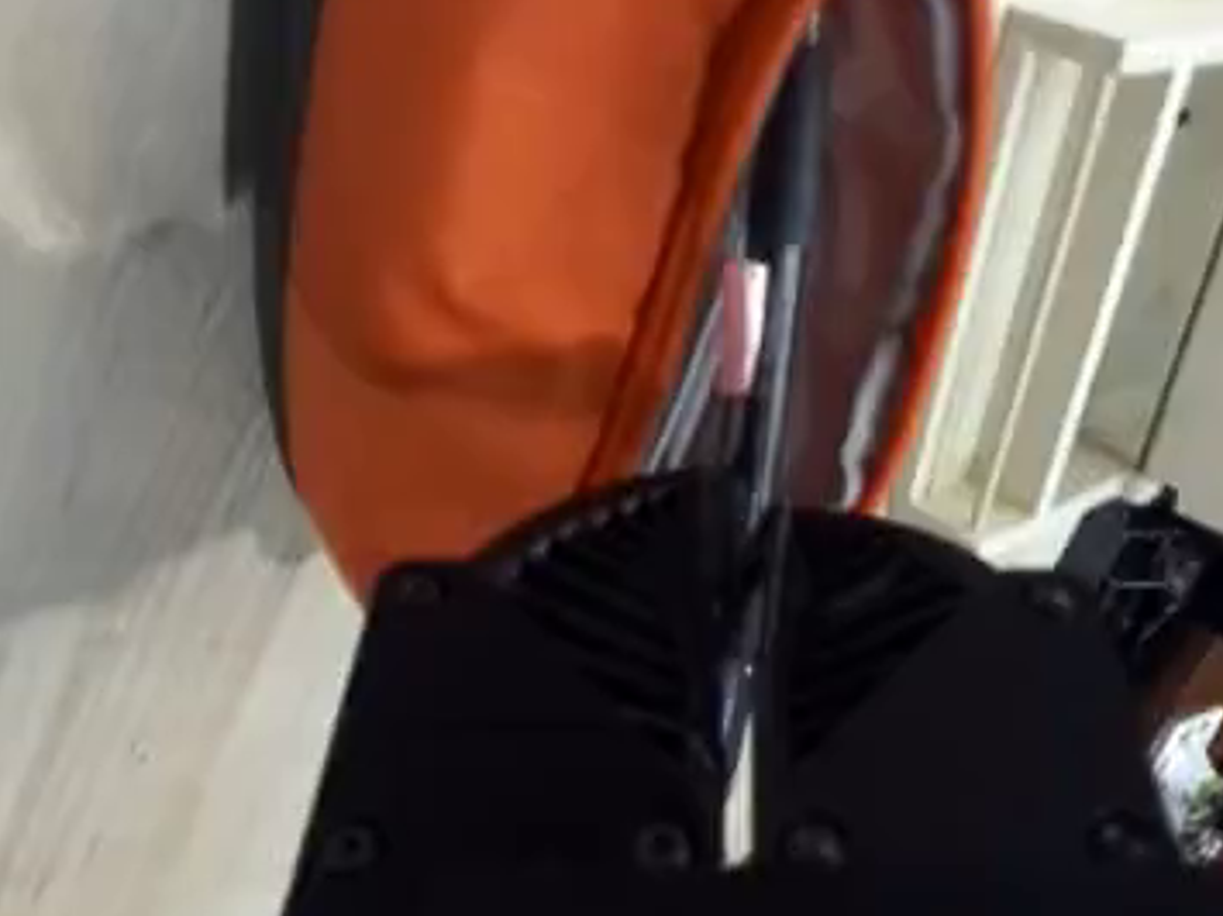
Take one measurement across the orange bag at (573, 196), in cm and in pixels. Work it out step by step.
Physical span: about 13.7 cm
Edge pixels: (253, 196), (973, 196)
Span in pixels = 973 - 253 = 720 px
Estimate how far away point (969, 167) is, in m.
0.228
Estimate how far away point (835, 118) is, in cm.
22.9
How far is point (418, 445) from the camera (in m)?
0.224
